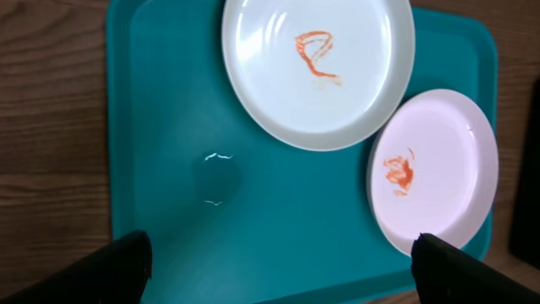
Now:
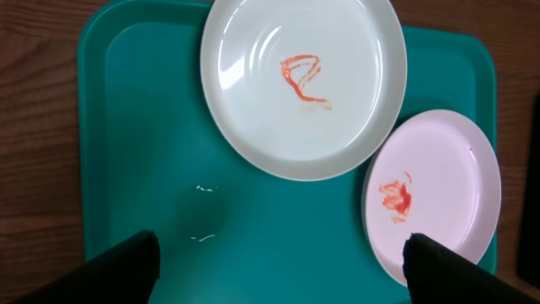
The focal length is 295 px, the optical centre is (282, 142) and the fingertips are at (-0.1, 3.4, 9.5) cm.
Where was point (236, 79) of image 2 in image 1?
[253, 52]
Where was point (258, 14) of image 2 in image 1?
out of view
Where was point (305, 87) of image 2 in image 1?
[317, 62]
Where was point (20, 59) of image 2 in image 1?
[51, 24]
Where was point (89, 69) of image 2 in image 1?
[117, 36]
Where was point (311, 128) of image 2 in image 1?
[322, 102]
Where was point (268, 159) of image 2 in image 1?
[282, 129]
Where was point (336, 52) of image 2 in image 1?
[348, 30]
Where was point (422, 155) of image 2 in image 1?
[425, 133]
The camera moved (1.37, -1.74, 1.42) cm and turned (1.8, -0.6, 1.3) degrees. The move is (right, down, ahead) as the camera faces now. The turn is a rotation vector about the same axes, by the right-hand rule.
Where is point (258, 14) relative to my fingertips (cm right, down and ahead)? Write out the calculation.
In image 1: out of view, so can't triangulate
Depth ≈ 23.4 cm
Right of the camera = (x − centre x) × depth / focal length = (258 − 282) × 23.4 / 295 = -1.9 cm
Down from the camera = (y − centre y) × depth / focal length = (14 − 142) × 23.4 / 295 = -10.2 cm
From the fingertips = (right, down, depth) − fingertips = (-1.9, -10.2, 23.4) − (-0.1, 3.4, 9.5) = (-1.8, -13.6, 13.9) cm
Would closing now pinch that exact spot? no
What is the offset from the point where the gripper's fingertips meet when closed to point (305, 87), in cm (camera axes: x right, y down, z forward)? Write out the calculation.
In image 1: (317, 62)
Lens distortion: small
Without the rotation = (317, 62) rotated by (-1.8, 0.6, -1.3) degrees = (318, 71)
Parallax in y = 71 − 87 = -16 px
Pixels from centre = 71 − 142 = -71 px
Depth = (focal length × move down − pixels from centre × move ahead) / parallax = (295 × (-1.74) − (-71) × 1.42) / (-16) = (-513.3 − (-100.82)) / (-16) = -412.48 / (-16) = 25.8 cm
Right of the camera = (x − centre x) × depth / focal length = (305 − 282) × 25.8 / 295 = 2.0 cm
Down from the camera = (y − centre y) × depth / focal length = (87 − 142) × 25.8 / 295 = -4.8 cm
From the fingertips = (right, down, depth) − fingertips = (2.0, -4.8, 25.8) − (-0.1, 3.4, 9.5) = (2.1, -8.2, 16.3) cm
Would closing now pinch that exact spot? no
